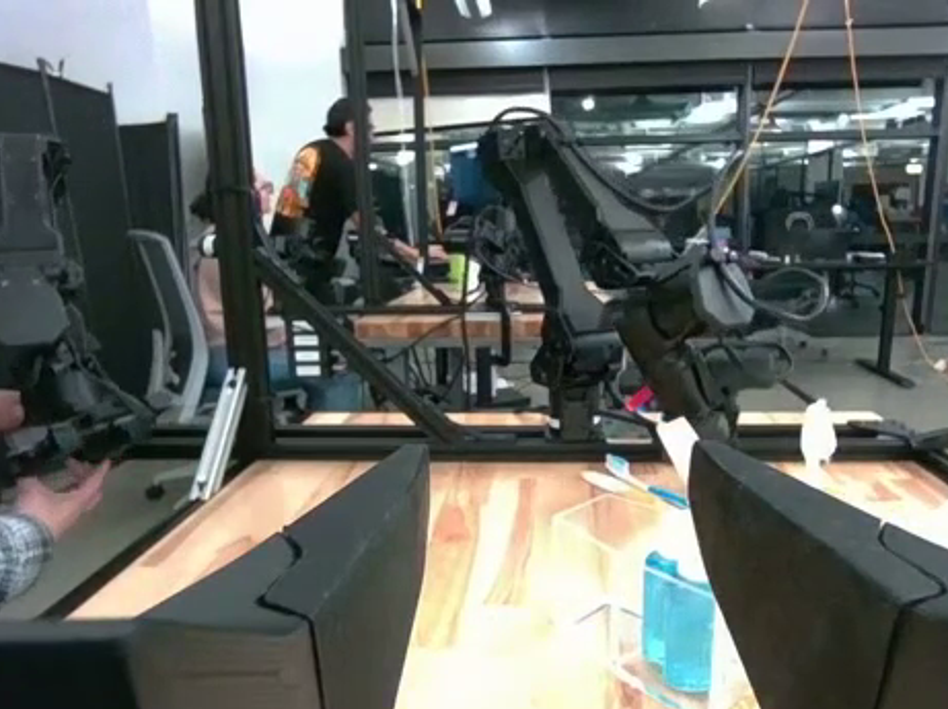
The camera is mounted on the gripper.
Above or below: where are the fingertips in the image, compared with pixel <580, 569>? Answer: The fingertips appear above pixel <580, 569> in the image.
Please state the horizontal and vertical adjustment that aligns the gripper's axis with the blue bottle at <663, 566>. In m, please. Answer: Move the gripper 0.078 m right and 0.188 m down.
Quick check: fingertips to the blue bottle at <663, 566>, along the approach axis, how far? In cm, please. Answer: I'd say 22.6 cm.
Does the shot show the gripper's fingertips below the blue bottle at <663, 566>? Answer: No.
